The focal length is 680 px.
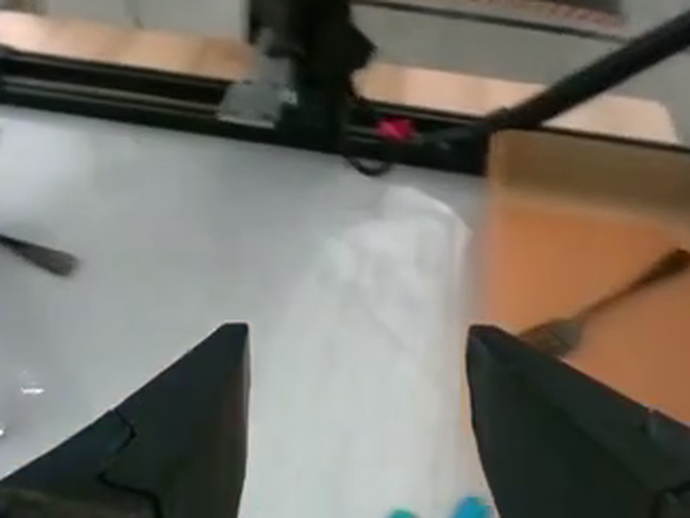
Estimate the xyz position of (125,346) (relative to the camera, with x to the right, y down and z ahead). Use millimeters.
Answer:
(-147, 58, 448)

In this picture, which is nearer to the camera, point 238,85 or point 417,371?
point 417,371

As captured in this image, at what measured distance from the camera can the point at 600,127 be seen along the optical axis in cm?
68.4

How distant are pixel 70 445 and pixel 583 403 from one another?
0.182 ft

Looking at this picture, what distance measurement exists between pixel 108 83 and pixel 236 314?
31.2 cm

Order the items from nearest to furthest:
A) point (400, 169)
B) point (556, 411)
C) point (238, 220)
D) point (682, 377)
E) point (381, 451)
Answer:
point (556, 411) < point (381, 451) < point (682, 377) < point (238, 220) < point (400, 169)

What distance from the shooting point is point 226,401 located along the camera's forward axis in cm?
8.1

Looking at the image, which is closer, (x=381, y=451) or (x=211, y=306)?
(x=381, y=451)

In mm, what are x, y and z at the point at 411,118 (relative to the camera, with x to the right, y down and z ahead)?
(60, -130, 633)

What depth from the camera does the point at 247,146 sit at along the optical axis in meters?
0.612

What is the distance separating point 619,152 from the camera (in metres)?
0.566

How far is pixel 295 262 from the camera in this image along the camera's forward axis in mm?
519

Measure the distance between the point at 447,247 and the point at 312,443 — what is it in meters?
0.205

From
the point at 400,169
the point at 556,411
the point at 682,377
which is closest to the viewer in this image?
the point at 556,411

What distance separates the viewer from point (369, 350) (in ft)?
1.536

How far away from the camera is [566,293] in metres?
0.522

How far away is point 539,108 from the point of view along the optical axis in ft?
1.857

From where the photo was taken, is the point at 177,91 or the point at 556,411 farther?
the point at 177,91

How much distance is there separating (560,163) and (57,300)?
40.9 cm

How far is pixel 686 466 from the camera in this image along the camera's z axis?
66mm

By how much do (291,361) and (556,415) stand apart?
1.263 ft

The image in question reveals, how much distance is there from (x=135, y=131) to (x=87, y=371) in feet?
0.864

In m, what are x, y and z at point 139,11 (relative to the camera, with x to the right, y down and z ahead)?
(-0.756, -0.909, 2.424)
